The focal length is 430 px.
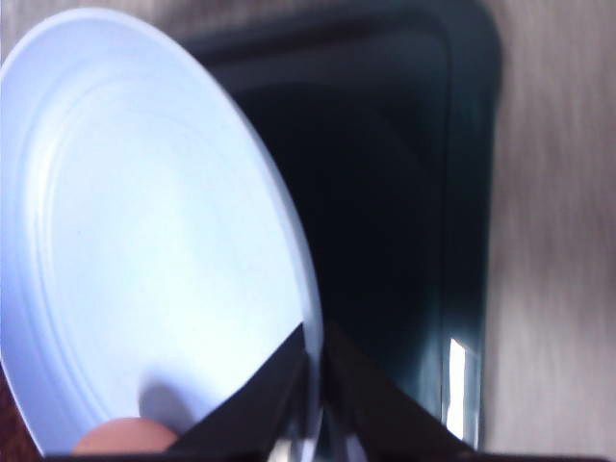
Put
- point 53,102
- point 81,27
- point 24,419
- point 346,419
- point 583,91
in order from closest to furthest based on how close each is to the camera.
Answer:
point 346,419 < point 583,91 < point 81,27 < point 53,102 < point 24,419

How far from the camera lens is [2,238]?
20.9cm

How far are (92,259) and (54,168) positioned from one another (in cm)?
4.4

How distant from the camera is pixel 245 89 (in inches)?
6.63

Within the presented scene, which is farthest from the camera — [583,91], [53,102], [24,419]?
[24,419]

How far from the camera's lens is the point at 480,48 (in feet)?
0.399

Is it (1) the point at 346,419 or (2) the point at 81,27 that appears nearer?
(1) the point at 346,419

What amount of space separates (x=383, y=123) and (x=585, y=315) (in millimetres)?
81

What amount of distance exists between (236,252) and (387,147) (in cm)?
6.0

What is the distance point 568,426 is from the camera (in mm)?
125

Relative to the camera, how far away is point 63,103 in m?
0.173

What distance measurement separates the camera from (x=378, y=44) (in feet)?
0.458

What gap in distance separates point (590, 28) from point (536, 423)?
111mm

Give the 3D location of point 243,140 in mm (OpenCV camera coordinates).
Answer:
(-17, -21, 101)

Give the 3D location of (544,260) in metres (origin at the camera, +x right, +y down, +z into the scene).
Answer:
(0.065, 0.009, 0.124)

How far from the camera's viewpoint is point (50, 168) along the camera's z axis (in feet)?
0.640

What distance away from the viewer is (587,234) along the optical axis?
0.118 metres

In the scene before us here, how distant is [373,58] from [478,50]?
3.3 cm

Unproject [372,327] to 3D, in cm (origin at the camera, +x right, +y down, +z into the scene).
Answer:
(1.9, 3.4, 14.9)

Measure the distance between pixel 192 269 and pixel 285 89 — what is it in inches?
2.90

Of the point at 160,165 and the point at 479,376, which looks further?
the point at 160,165

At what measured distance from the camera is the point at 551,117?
0.120 metres

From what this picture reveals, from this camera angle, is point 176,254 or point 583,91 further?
point 176,254
